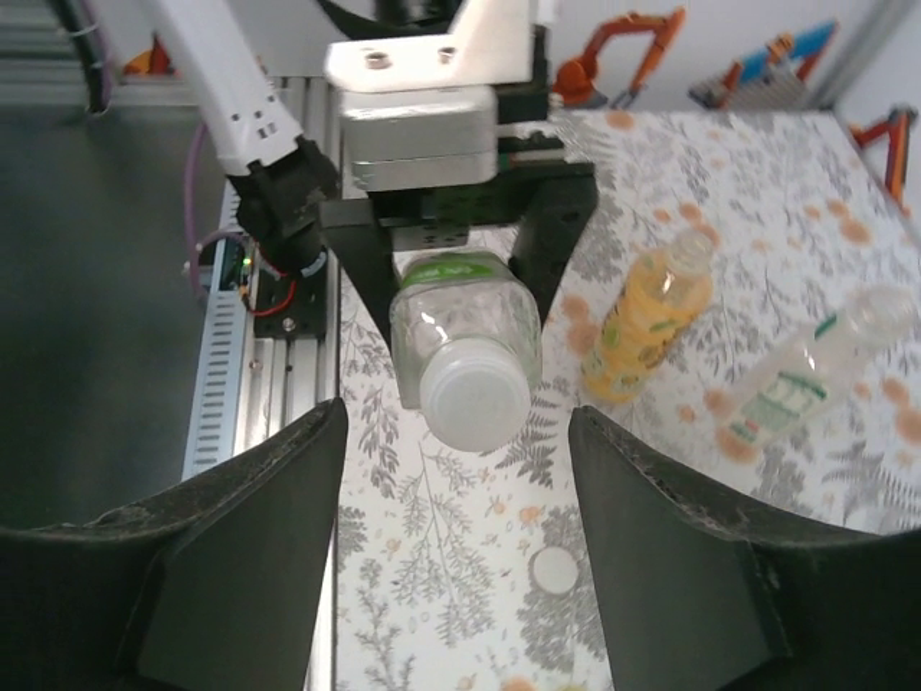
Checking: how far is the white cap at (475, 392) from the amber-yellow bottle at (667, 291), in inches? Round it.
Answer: That's roughly 11 in.
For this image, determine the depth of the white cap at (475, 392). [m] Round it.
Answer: 0.16 m.
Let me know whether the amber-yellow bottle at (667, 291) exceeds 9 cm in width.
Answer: no
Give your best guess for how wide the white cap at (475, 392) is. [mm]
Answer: It measures about 32 mm.
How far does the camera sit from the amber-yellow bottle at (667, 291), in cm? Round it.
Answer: The depth is 41 cm.
